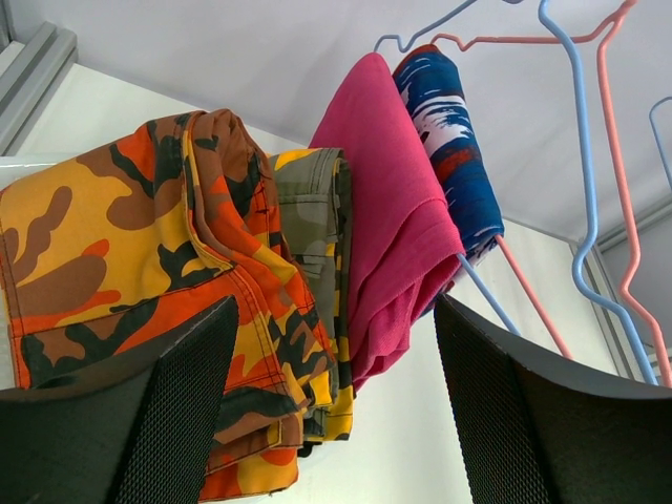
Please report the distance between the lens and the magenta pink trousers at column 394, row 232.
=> 0.307 m.
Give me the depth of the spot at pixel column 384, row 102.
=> 0.367 m.
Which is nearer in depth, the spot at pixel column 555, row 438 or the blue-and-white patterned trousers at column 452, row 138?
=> The spot at pixel column 555, row 438.
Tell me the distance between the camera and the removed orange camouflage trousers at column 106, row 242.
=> 0.339 m.
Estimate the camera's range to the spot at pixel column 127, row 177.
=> 0.342 m.
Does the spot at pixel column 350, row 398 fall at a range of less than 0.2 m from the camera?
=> No.
